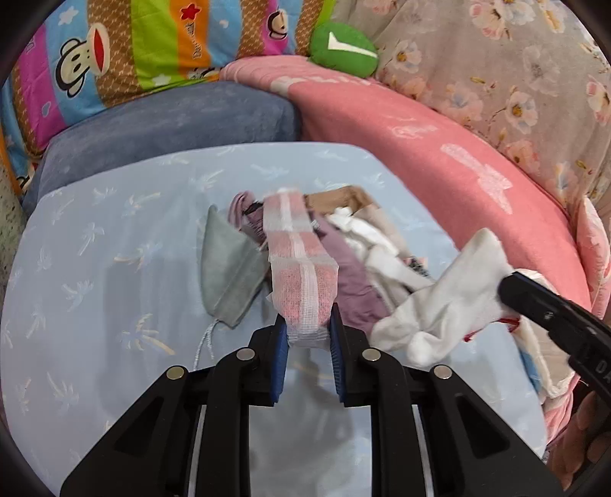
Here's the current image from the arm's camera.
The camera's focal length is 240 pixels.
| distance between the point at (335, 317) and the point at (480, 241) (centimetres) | 9.7 |
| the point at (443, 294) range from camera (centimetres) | 11.6 |
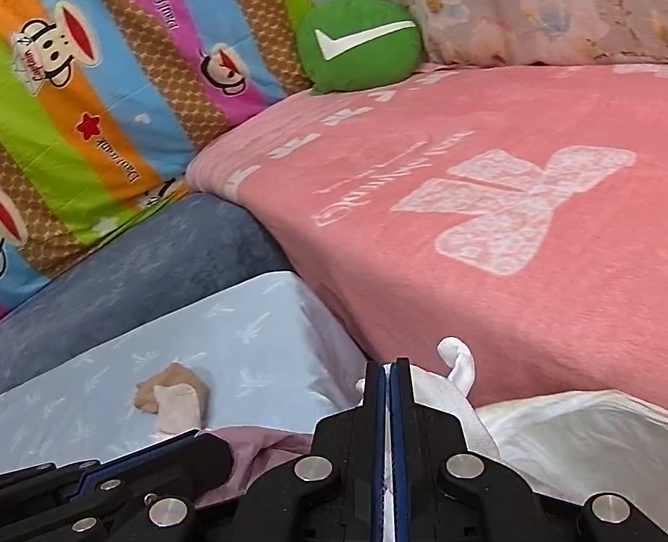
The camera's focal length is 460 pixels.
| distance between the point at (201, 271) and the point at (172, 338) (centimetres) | 28.5 |
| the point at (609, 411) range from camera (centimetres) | 27.2 |
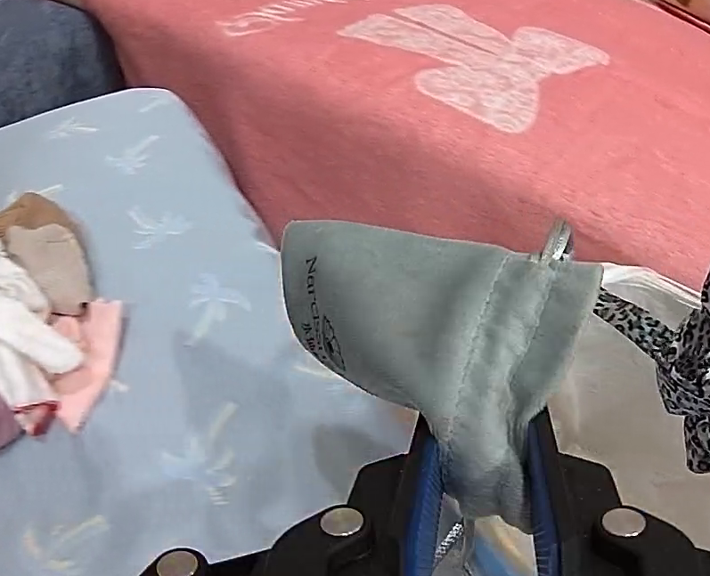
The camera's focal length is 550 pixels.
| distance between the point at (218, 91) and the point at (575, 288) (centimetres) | 48.3 |
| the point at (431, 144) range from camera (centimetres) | 40.1 |
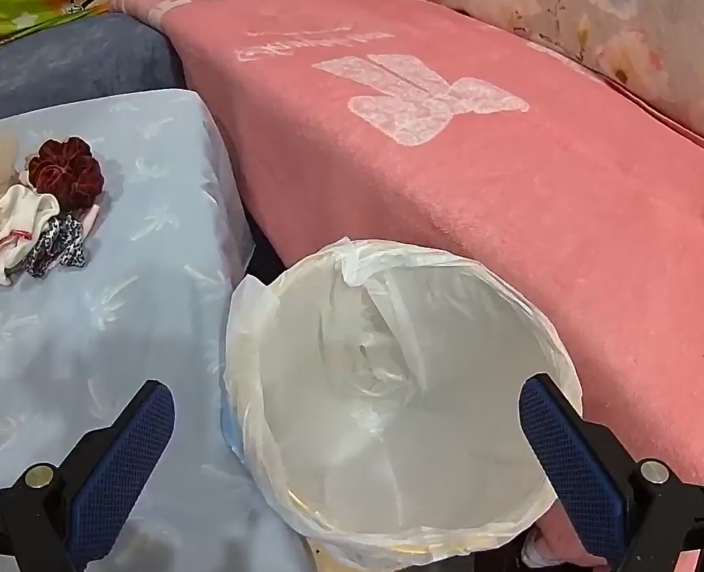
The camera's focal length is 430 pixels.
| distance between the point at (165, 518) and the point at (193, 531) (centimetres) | 1.9 |
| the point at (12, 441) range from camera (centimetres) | 20.8 |
